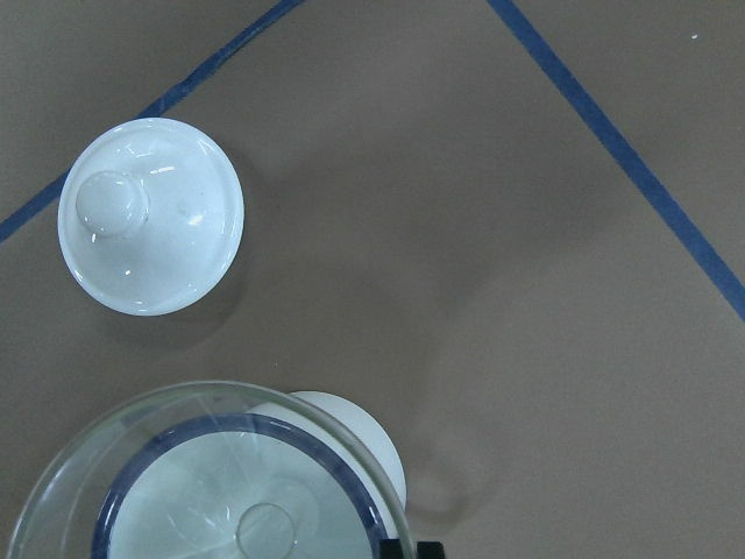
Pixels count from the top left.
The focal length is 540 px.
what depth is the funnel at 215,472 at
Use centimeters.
19.3 cm from the camera.

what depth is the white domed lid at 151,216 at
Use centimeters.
27.1 cm from the camera.

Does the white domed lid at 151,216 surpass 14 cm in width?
No

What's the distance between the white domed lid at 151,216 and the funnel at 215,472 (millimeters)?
Estimated: 139 mm.

